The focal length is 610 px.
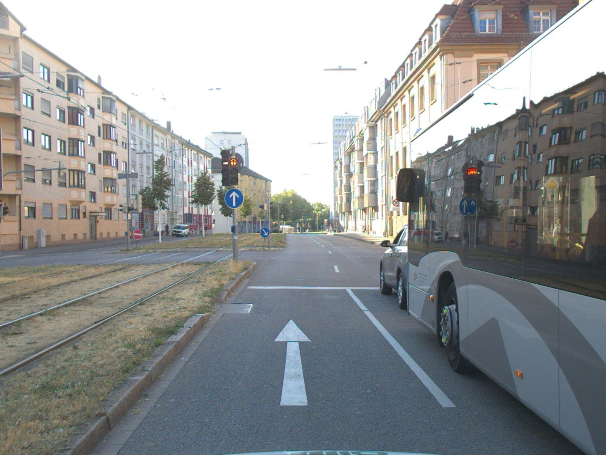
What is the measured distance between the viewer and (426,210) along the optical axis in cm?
773

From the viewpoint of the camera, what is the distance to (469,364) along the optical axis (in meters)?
6.26

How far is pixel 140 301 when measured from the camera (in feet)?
40.8

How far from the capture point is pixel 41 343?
8074mm

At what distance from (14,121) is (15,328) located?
41.6 meters

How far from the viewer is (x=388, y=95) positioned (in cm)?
5770

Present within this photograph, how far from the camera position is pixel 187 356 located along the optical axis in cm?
729

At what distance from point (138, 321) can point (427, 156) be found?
16.3ft

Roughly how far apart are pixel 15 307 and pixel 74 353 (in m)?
5.84

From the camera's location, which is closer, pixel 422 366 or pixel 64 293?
pixel 422 366

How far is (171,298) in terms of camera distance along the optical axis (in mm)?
12590

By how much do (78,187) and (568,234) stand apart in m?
55.2

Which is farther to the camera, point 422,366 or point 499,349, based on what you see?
point 422,366

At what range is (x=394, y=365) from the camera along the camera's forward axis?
691cm

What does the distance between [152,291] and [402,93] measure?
38056 millimetres

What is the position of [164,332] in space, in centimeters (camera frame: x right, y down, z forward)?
(-184, 132, 812)

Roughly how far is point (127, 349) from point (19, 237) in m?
43.8

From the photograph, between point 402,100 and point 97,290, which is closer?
point 97,290

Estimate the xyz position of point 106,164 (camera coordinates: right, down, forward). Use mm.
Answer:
(-21370, -6517, 66869)

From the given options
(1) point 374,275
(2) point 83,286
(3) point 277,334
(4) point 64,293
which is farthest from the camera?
(1) point 374,275

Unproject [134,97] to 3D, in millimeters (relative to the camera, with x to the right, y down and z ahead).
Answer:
(-5458, -4006, 19830)

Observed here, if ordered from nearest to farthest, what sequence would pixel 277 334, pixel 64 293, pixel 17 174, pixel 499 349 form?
pixel 499 349 → pixel 277 334 → pixel 64 293 → pixel 17 174

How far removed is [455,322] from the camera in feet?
21.4
